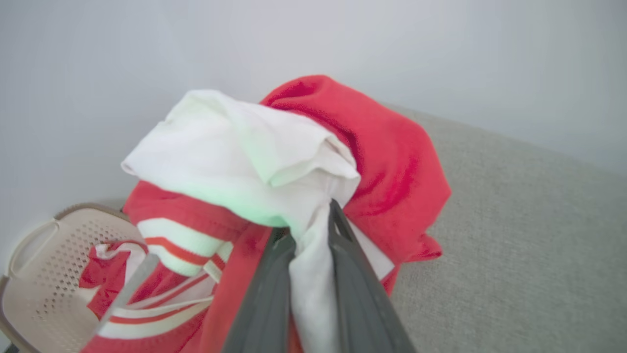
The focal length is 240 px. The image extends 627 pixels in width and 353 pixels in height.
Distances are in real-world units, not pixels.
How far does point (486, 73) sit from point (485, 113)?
2.67 inches

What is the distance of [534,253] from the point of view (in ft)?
0.68

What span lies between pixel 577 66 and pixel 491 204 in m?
0.23

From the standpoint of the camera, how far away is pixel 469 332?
0.567 ft

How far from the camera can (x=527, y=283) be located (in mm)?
193

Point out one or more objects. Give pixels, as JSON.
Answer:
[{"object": "bunched red garment", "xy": [397, 166]}]

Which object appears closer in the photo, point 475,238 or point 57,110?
point 475,238

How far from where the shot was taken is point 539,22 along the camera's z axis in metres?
0.27

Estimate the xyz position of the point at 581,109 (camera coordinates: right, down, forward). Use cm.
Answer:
(37.1, -8.6, 31.2)

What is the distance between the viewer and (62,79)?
0.40m

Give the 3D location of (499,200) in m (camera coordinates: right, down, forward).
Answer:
(0.190, 0.030, 0.240)

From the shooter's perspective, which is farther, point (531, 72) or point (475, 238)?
point (531, 72)

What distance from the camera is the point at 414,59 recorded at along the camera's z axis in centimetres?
37.1

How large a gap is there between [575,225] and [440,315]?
0.18 meters

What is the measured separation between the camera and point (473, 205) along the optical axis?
23.6 centimetres

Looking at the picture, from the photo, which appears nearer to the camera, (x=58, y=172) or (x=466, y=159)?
(x=466, y=159)

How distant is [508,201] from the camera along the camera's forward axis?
0.24m

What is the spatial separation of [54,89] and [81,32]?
4.38 inches
